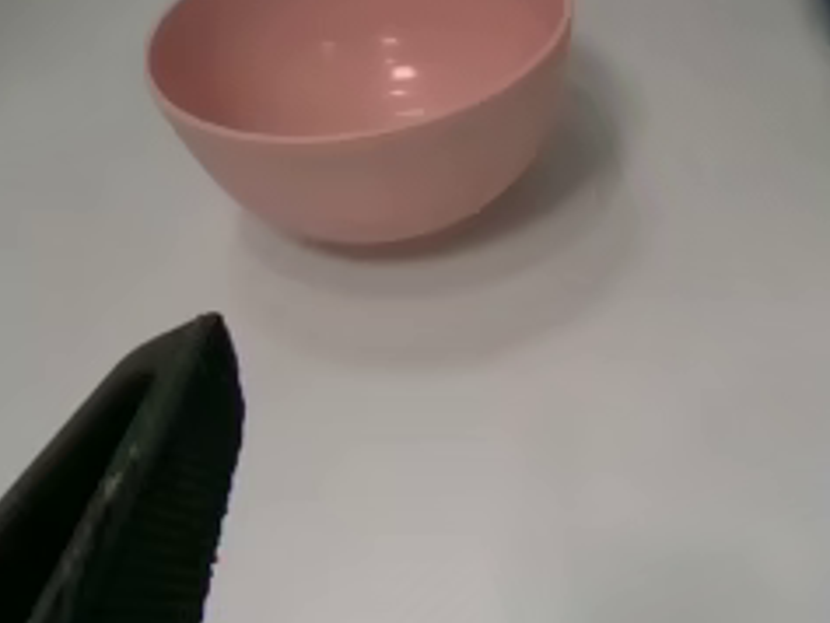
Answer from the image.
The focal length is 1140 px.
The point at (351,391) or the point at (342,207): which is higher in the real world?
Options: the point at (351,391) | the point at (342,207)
the point at (342,207)
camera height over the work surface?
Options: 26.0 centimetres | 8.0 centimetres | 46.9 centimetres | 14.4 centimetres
26.0 centimetres
